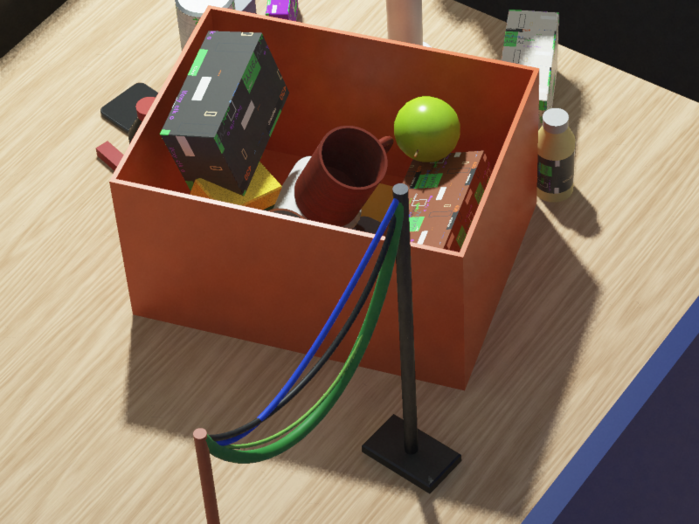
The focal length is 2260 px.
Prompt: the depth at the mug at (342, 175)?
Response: 2.59 m.

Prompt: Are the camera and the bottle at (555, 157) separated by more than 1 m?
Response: Yes.

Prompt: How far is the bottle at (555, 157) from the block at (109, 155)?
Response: 0.55 m.

